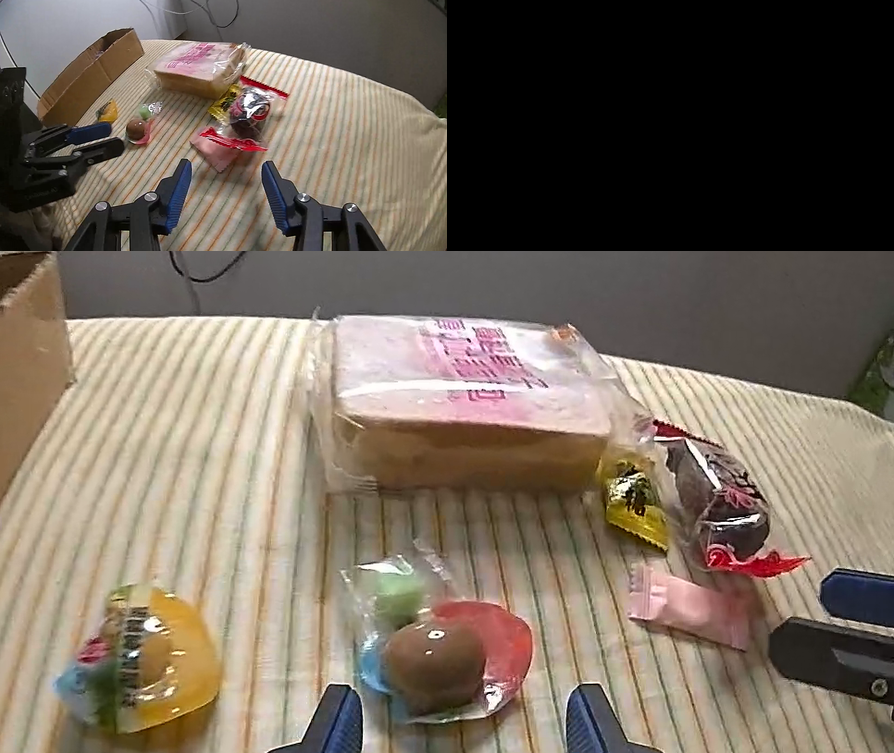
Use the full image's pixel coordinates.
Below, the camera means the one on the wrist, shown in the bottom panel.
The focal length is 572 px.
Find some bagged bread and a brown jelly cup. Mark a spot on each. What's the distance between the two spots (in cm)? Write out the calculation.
Bagged bread: at (467, 401), depth: about 18.7 cm
Brown jelly cup: at (434, 665), depth: about 14.7 cm
Gap across the image: about 8.1 cm
Depth gap = 18.7 - 14.7 = 4.0 cm
Total distance = sqrt(gap across the image^2 + depth gap^2) = sqrt(8.1^2 + 4.0^2) = 9.0 cm
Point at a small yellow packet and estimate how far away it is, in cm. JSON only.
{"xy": [634, 493], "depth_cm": 21.4}
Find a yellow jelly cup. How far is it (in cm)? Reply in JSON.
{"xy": [141, 670], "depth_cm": 12.3}
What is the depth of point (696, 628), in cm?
18.5
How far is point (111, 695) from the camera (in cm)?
11.8
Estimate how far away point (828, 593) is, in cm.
18.3
